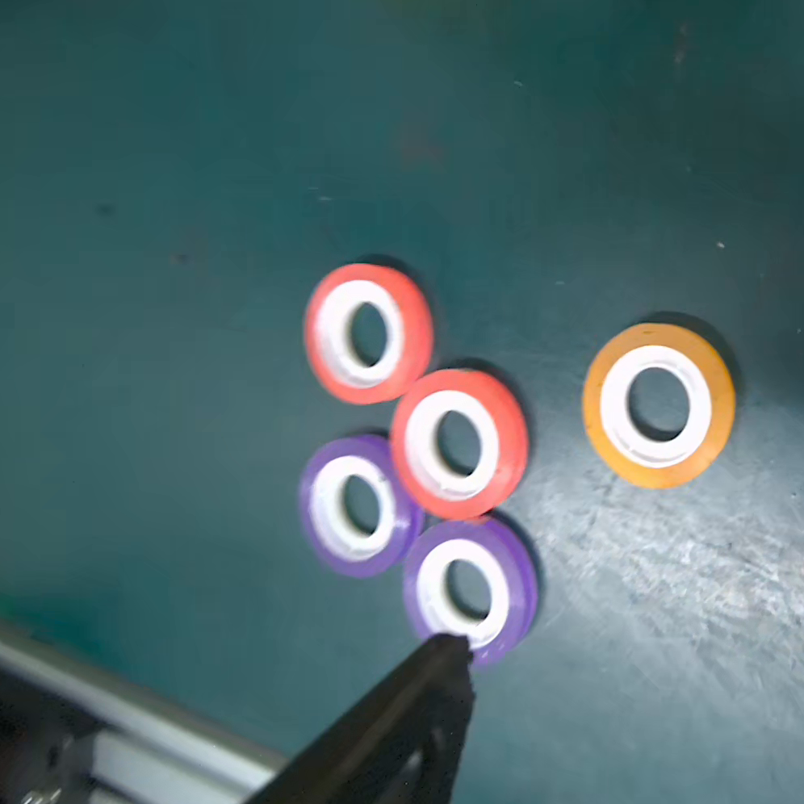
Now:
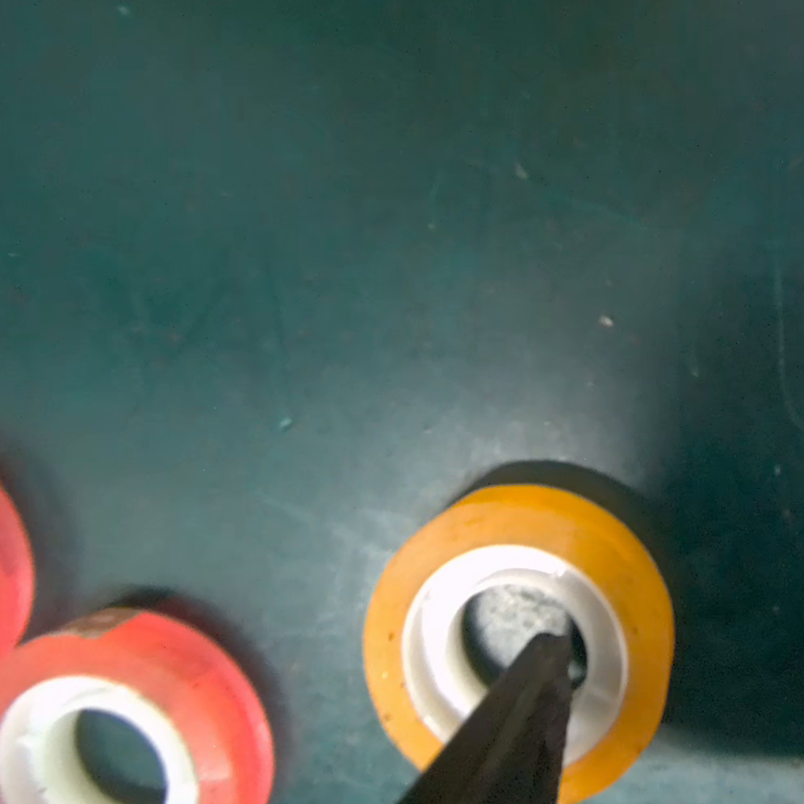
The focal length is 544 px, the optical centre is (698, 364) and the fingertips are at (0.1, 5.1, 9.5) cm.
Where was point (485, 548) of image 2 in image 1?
[648, 346]
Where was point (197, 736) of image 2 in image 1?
[499, 428]
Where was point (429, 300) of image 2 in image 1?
[636, 229]
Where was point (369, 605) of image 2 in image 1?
[589, 369]
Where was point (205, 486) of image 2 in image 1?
[515, 311]
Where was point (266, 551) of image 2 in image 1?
[538, 345]
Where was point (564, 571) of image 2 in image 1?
[684, 362]
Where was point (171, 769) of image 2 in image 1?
[485, 445]
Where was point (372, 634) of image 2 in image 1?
[589, 384]
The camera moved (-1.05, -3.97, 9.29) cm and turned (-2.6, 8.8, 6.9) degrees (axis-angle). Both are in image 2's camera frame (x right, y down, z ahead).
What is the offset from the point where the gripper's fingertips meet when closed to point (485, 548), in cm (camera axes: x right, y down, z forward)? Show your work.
In image 1: (648, 346)
Lens distortion: small
Corrected for the turn = (648, 346) rotated by (2.6, -8.8, -6.9) degrees = (558, 332)
Disparity in y = 332 − 548 = -216 px
Pixels from centre = 332 − 364 = -32 px
Depth = (focal length × move down − pixels from centre × move ahead) ÷ disparity = (544 × (-3.97) − (-32) × 9.29) ÷ (-216) = (-2159.68 − (-297.28)) ÷ (-216) = -1862.4 ÷ (-216) = 8.6 cm
Right of the camera ≈ -3.4 cm
Down from the camera ≈ 2.7 cm
Offset = (right, down, depth) − fingertips = (-3.4, 2.7, 8.6) − (0.1, 5.1, 9.5) = (-3.5, -2.4, -0.9) cm
Between the fingers? no
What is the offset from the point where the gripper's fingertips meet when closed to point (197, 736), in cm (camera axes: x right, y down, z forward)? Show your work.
In image 1: (499, 428)
Lens distortion: small
Corrected for the turn = (499, 428) rotated by (2.6, -8.8, -6.9) degrees = (408, 437)
Disparity in y = 437 − 736 = -299 px
Pixels from centre = 437 − 364 = 73 px
Depth = (focal length × move down − pixels from centre × move ahead) ÷ disparity = (544 × (-3.97) − 73 × 9.29) ÷ (-299) = (-2159.68 − 678.17) ÷ (-299) = -2837.85 ÷ (-299) = 9.5 cm
Right of the camera ≈ -8.8 cm
Down from the camera ≈ 6.1 cm
Offset = (right, down, depth) − fingertips = (-8.8, 6.1, 9.5) − (0.1, 5.1, 9.5) = (-8.9, 1.0, 0.0) cm
Between the fingers? no
